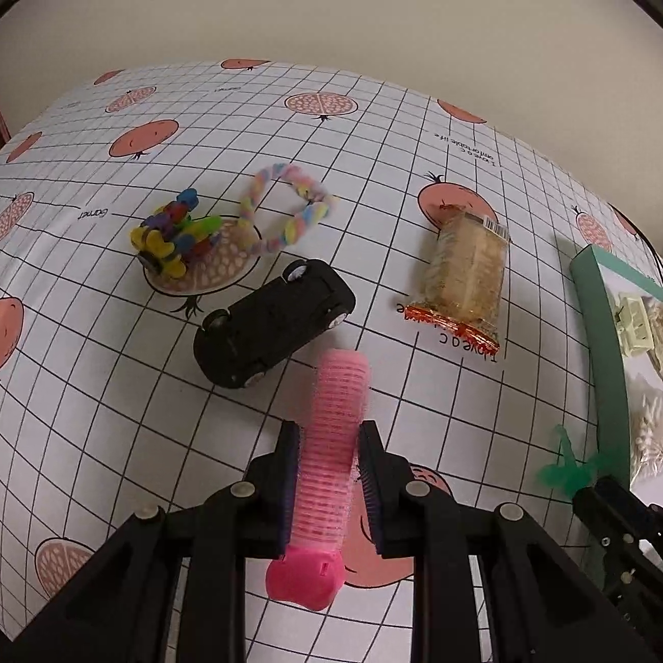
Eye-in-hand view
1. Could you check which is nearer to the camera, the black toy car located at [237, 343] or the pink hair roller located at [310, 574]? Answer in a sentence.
Between the black toy car located at [237, 343] and the pink hair roller located at [310, 574], the one more in the foreground is the pink hair roller.
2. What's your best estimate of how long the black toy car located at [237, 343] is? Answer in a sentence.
Judging from the image, the black toy car located at [237, 343] is about 2.9 in long.
